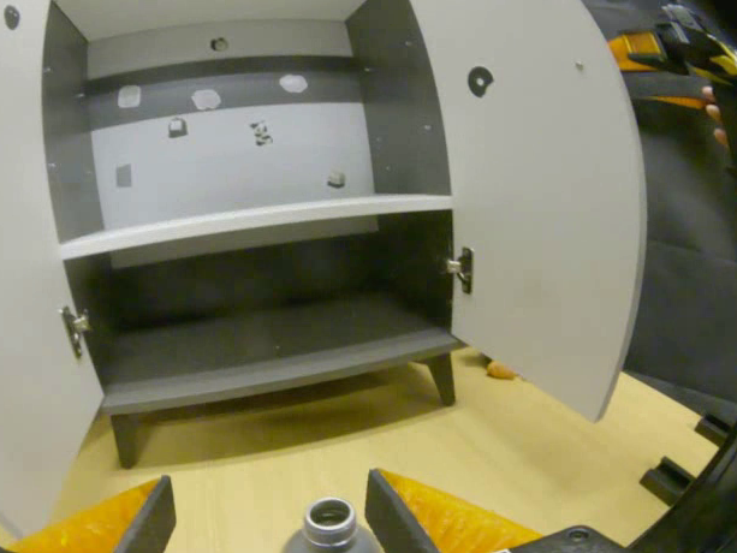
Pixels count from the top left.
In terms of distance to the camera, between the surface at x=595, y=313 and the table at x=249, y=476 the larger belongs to the table at x=249, y=476.
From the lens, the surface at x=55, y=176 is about 31.4cm away.
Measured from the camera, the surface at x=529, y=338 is 36.0cm away.
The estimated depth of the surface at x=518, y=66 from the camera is 29.1cm.
